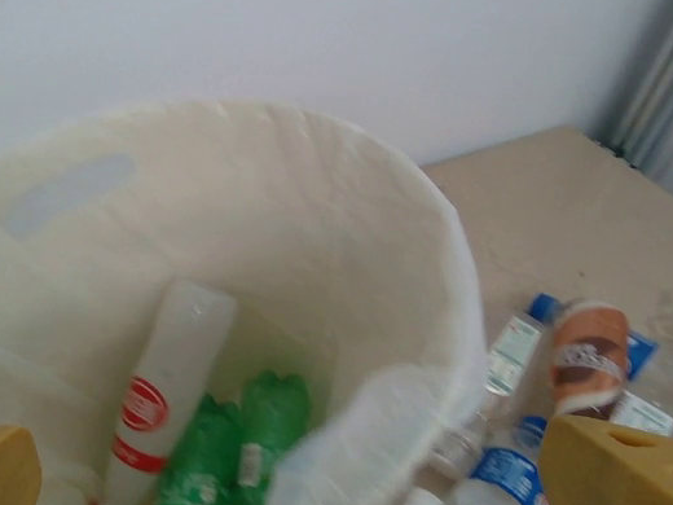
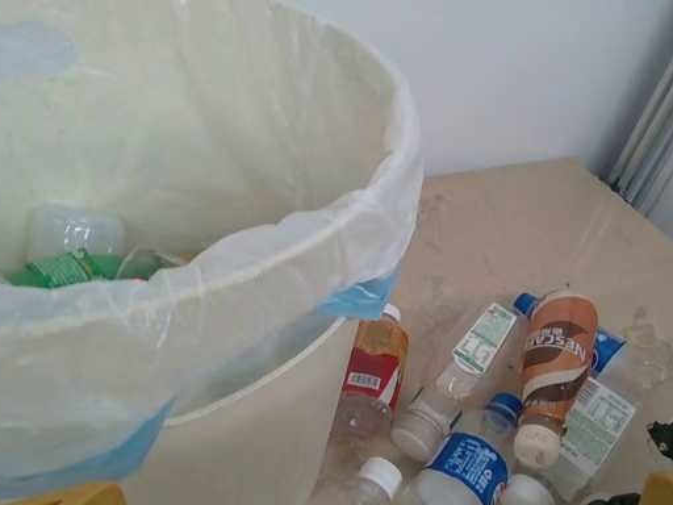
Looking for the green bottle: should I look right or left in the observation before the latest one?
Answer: left
